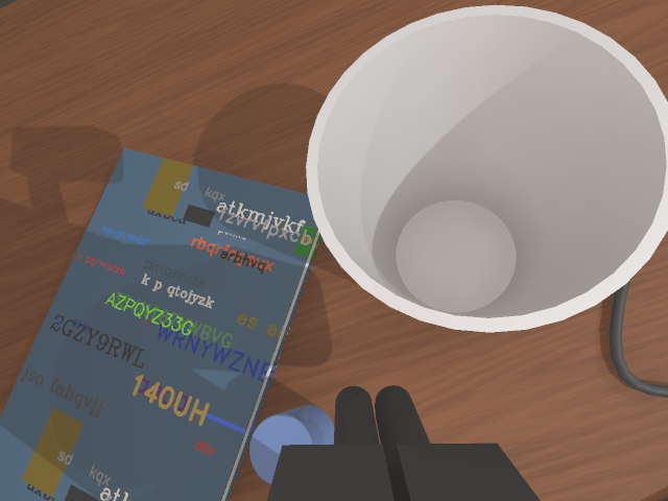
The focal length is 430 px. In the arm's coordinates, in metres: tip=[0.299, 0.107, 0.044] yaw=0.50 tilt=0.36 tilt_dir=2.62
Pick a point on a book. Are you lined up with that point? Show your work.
Book: at (159, 339)
Where the gripper would land: (386, 397)
Error right in the image ~ -0.108 m
Error up in the image ~ 0.027 m
Image right, in the arm's axes = (cos(yaw), sin(yaw)) = (cos(0.50), sin(0.50)) = (0.878, 0.479)
Image up, in the arm's axes = (-sin(yaw), cos(yaw)) = (-0.479, 0.878)
Move = error right * image right + error up * image up = -0.108 * (0.878, 0.479) + 0.027 * (-0.479, 0.878) = (-0.108, -0.028) m
New position = tip + move = (0.299, 0.107) + (-0.108, -0.028) = (0.191, 0.079) m
Distance to move = sqrt((-0.108)**2 + (-0.028)**2) = 0.112 m
Lined up (within 0.02 m)? 0.112 >= 0.02, so no
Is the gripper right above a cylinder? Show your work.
Cylinder: at (287, 431)
Where the gripper would land: (386, 397)
Error right in the image ~ -0.033 m
Error up in the image ~ -0.010 m
Image right, in the arm's axes = (cos(yaw), sin(yaw)) = (cos(0.50), sin(0.50)) = (0.878, 0.479)
Image up, in the arm's axes = (-sin(yaw), cos(yaw)) = (-0.479, 0.878)
Move = error right * image right + error up * image up = -0.033 * (0.878, 0.479) + (-0.010) * (-0.479, 0.878) = (-0.024, -0.025) m
New position = tip + move = (0.299, 0.107) + (-0.024, -0.025) = (0.275, 0.082) m
Distance to move = sqrt((-0.024)**2 + (-0.025)**2) = 0.035 m
Lined up (within 0.02 m)? 0.035 >= 0.02, so no
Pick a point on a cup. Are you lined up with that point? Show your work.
Cup: at (492, 168)
Where the gripper would land: (386, 397)
Error right in the image ~ 0.049 m
Error up in the image ~ 0.088 m
Image right, in the arm's axes = (cos(yaw), sin(yaw)) = (cos(0.50), sin(0.50)) = (0.878, 0.479)
Image up, in the arm's axes = (-sin(yaw), cos(yaw)) = (-0.479, 0.878)
Move = error right * image right + error up * image up = 0.049 * (0.878, 0.479) + 0.088 * (-0.479, 0.878) = (0.001, 0.101) m
New position = tip + move = (0.299, 0.107) + (0.001, 0.101) = (0.300, 0.208) m
Distance to move = sqrt(0.001**2 + 0.101**2) = 0.101 m
Lined up (within 0.02 m)? 0.101 >= 0.02, so no
